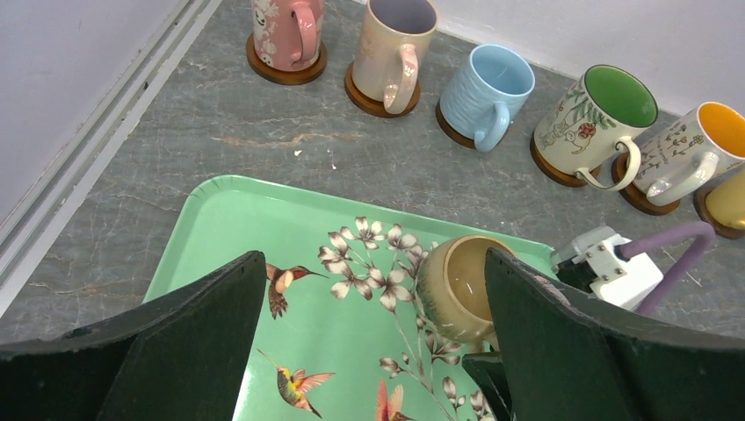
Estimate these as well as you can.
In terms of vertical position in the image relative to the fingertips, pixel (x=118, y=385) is further down.
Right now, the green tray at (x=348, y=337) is 9.9 inches from the gripper tips.
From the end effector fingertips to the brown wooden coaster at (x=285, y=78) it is 16.5 inches.
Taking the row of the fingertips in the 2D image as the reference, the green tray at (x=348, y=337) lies below it.
